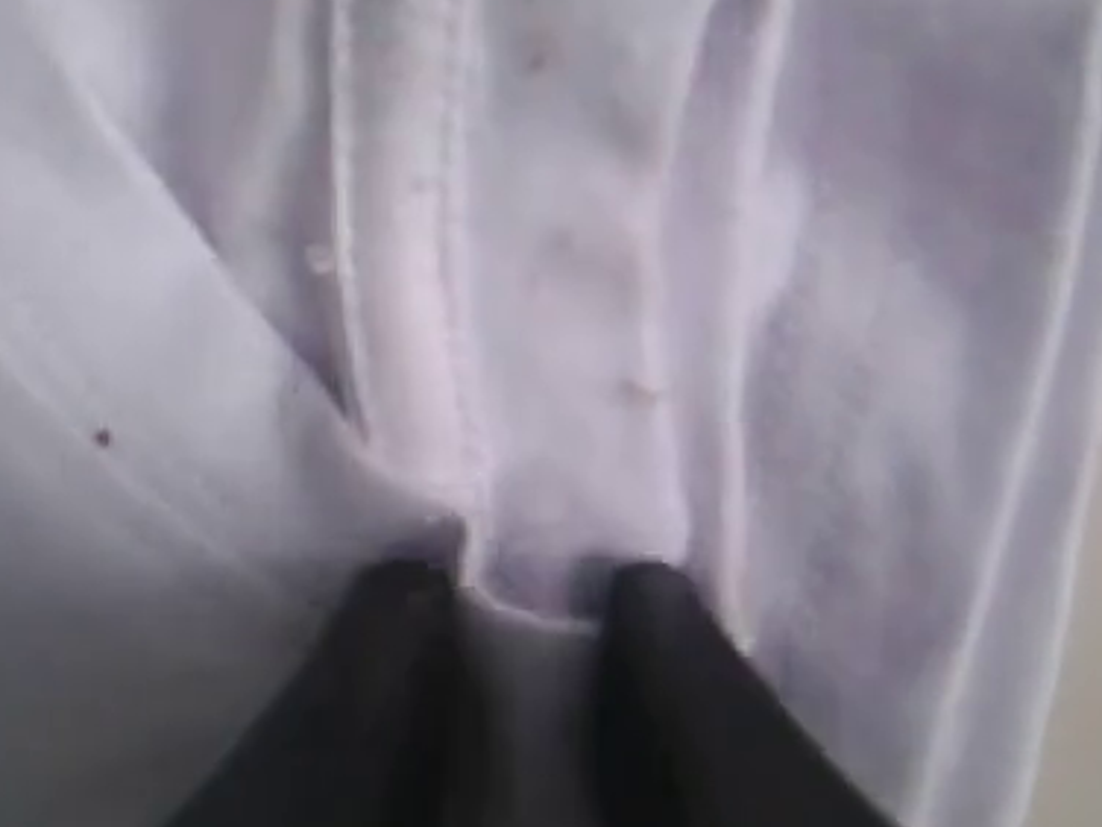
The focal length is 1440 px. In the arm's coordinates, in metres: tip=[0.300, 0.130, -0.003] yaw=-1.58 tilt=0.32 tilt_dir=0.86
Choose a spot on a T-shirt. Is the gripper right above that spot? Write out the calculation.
T-shirt: at (523, 593)
Where the gripper would land: (510, 655)
Error right in the picture ≈ 0.004 m
Error up in the picture ≈ 0.010 m
Picture right, in the arm's axes = (cos(yaw), sin(yaw)) = (cos(-1.58), sin(-1.58)) = (-0.009, -1.000)
Picture up, in the arm's axes = (-sin(yaw), cos(yaw)) = (1.000, -0.009)
Move = error right · picture right + error up · picture up = 0.004 · (-0.009, -1.000) + 0.010 · (1.000, -0.009) = (0.010, -0.004) m
New position = tip + move = (0.300, 0.130) + (0.010, -0.004) = (0.310, 0.126) m
Distance to move = √(0.010² + (-0.004)²) = 0.011 m
Lined up (within 0.02 m)? 0.011 < 0.02, so yes
